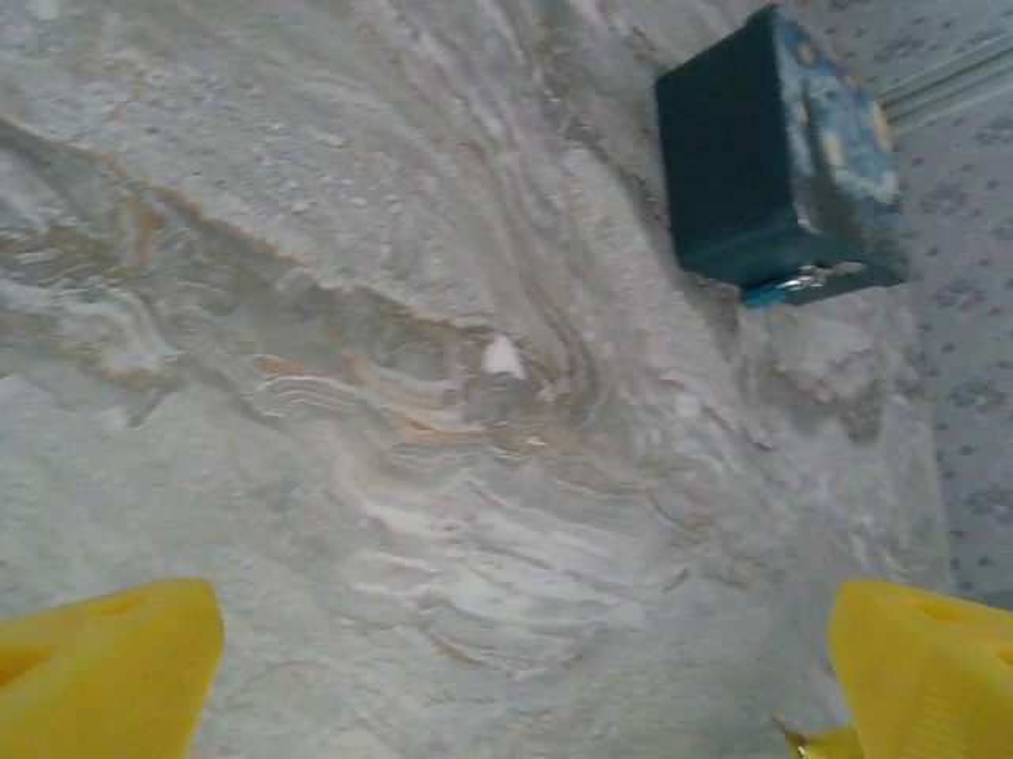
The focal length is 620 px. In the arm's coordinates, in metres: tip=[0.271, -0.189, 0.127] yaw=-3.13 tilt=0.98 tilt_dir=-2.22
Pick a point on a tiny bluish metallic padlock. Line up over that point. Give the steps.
Tiny bluish metallic padlock: at (787, 286)
Where the gripper would land: (248, 585)
Offset right in the picture ~ 0.299 m
Offset up in the picture ~ 0.170 m
Picture right, in the arm's axes = (cos(yaw), sin(yaw)) = (cos(-3.13), sin(-3.13)) = (-1.000, -0.012)
Picture up, in the arm's axes = (-sin(yaw), cos(yaw)) = (0.012, -1.000)
Move = offset right * picture right + offset up * picture up = 0.299 * (-1.000, -0.012) + 0.170 * (0.012, -1.000) = (-0.297, -0.174) m
New position = tip + move = (0.271, -0.189) + (-0.297, -0.174) = (-0.026, -0.363) m
Distance to move = sqrt((-0.297)**2 + (-0.174)**2) = 0.344 m
Lined up before the move (within 0.02 m)? 0.344 >= 0.02, so no
